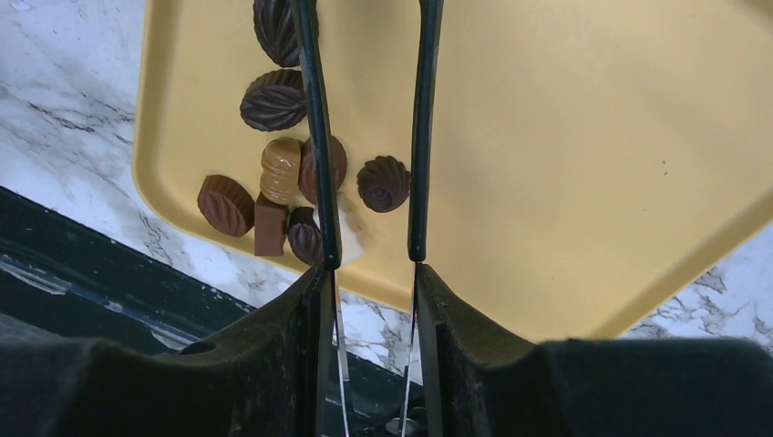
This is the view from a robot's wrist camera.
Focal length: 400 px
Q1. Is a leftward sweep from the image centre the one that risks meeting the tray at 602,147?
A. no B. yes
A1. A.

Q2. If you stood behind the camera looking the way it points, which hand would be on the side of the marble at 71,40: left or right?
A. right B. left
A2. B.

